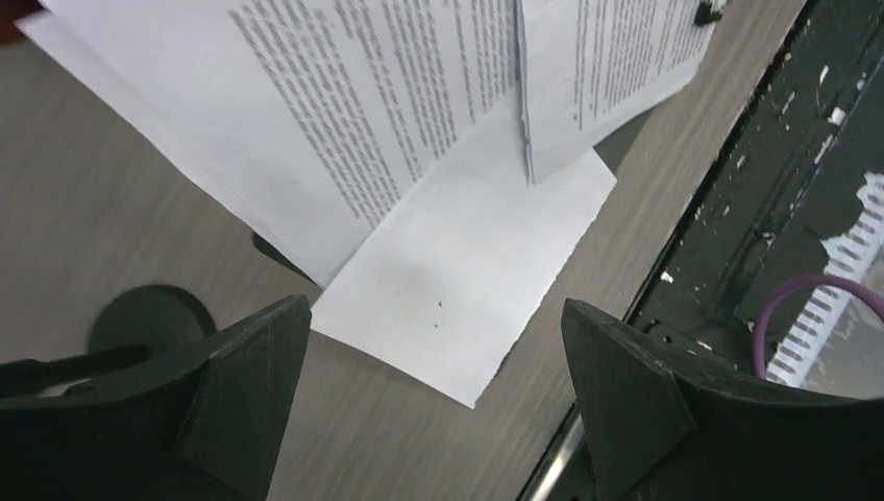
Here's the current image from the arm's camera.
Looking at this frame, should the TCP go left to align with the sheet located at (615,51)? No
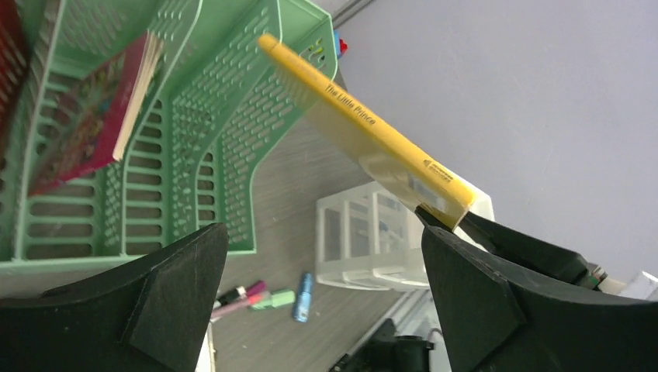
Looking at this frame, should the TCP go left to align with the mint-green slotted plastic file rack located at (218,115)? Yes
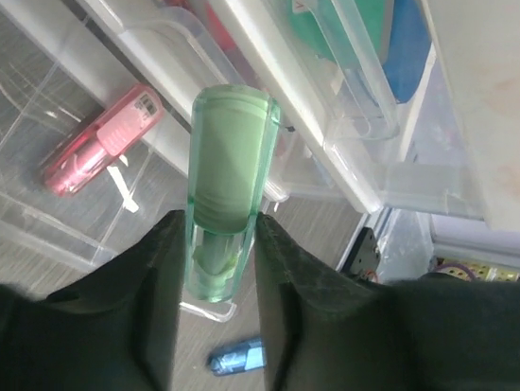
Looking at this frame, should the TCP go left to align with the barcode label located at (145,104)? Yes
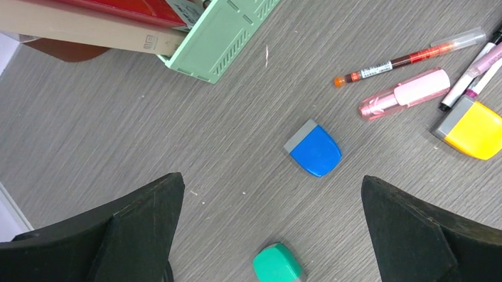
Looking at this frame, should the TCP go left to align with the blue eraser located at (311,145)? No
